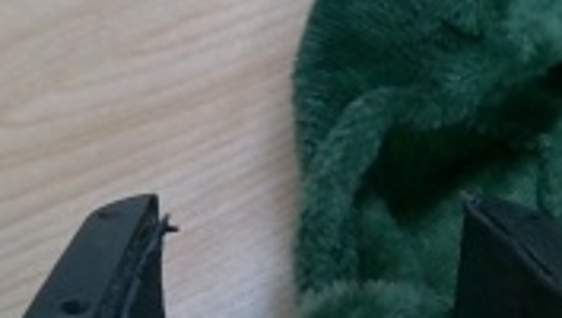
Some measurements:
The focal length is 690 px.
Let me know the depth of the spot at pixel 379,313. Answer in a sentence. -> I'd say 9.6 centimeters.
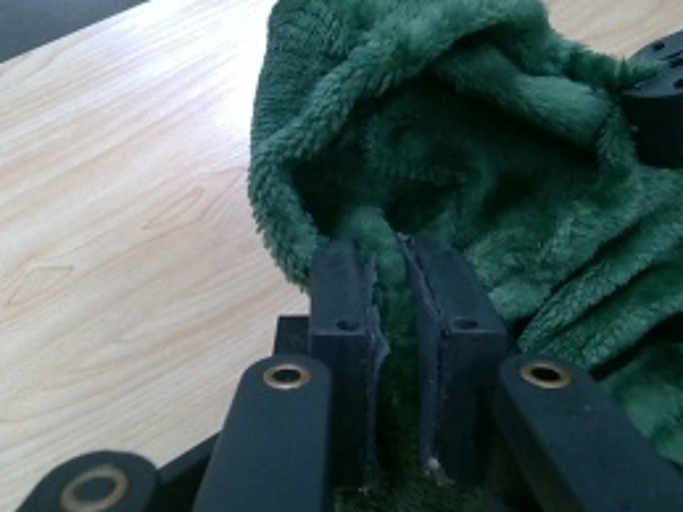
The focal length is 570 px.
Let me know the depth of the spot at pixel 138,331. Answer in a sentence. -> I'd say 24.4 centimeters.
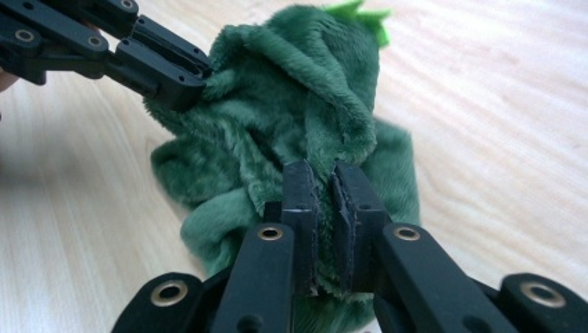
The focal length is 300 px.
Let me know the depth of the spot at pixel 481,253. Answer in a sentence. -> I'd say 15.9 centimeters.
